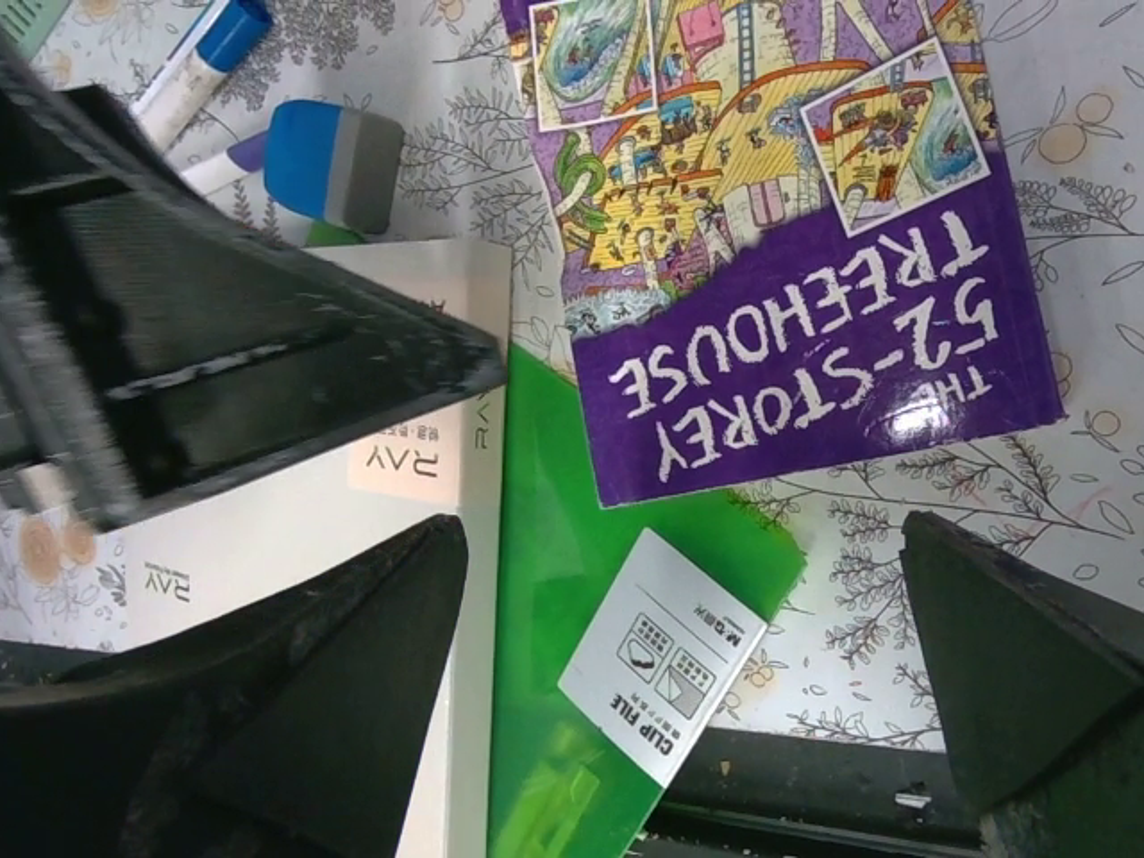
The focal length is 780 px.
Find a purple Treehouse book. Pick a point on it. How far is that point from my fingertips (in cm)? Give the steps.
Where the fingertips would meet: at (682, 533), depth ≈ 14.9 cm
Purple Treehouse book: at (803, 320), depth ≈ 21.4 cm
Forward = object depth − fingertip depth = 21.4 − 14.9 = 6.5 cm
Right of the fingertips ≈ 3.3 cm
Down from the fingertips ≈ -5.1 cm
Total distance = √(forward² + right² + down²) = √(6.5² + 3.3² + (-5.1)²) = 8.9 cm
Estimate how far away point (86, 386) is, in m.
0.140
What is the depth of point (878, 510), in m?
0.236
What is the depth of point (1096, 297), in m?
0.206
